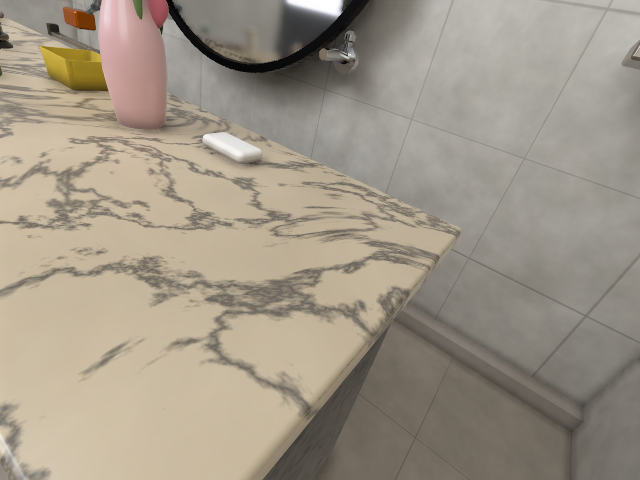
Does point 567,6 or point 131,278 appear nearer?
point 131,278

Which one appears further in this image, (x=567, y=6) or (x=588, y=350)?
(x=588, y=350)

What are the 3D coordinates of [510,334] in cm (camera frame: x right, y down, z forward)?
(82.0, 40.7, 143.5)

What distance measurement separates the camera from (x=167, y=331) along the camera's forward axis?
32.0 centimetres

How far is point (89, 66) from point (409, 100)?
109.0 cm

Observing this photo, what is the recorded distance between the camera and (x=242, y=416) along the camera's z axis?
0.27 meters

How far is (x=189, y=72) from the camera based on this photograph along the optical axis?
81.30 inches

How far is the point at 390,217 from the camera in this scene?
0.64 m

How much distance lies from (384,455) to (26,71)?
1.58 metres

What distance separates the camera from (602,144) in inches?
41.83

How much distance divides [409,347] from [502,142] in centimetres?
94.6

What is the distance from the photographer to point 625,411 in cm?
110.1

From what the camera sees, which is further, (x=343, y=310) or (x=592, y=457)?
(x=592, y=457)

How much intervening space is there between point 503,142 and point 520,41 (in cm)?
32.1

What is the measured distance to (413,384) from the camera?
1.38 metres

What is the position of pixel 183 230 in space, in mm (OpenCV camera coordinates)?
(-189, -13, 462)

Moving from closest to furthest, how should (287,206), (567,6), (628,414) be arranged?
(287,206), (567,6), (628,414)

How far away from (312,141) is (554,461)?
65.45 inches

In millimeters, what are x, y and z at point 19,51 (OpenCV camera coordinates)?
(-991, -622, 1100)

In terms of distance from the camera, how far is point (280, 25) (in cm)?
139.3

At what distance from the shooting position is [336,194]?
26.58 inches

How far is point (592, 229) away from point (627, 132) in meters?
0.32

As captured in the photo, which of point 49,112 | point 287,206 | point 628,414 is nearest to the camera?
point 287,206
